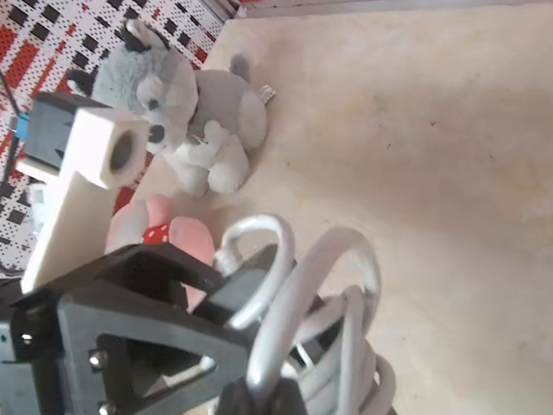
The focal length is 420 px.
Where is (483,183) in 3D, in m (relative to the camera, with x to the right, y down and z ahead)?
(0.178, -0.021, 0.368)

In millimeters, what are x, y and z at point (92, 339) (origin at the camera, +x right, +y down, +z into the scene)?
(-76, 50, 172)

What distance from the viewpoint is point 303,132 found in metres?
0.523

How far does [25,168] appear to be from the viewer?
192mm

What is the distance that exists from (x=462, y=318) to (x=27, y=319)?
30.3 centimetres

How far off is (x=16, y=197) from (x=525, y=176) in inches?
27.36

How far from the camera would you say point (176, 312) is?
7.07 inches

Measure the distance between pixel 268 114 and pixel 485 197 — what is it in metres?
0.307

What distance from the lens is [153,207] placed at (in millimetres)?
526

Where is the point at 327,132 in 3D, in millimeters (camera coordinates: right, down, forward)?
(61, -85, 497)

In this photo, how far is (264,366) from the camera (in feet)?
0.320

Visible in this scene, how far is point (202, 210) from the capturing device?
587 mm

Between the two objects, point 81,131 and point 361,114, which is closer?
point 81,131

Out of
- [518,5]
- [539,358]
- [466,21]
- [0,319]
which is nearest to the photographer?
[0,319]

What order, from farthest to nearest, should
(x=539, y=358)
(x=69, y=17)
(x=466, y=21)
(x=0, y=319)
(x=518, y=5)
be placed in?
(x=69, y=17) > (x=466, y=21) > (x=518, y=5) > (x=539, y=358) > (x=0, y=319)

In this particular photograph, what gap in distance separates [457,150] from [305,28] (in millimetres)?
313

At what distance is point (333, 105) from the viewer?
0.508m

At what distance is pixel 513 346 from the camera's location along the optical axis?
1.029 feet

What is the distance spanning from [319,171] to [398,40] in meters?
0.171

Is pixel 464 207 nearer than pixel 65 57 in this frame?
Yes

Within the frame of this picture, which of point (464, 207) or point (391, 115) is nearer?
point (464, 207)

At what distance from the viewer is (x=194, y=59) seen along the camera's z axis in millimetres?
787
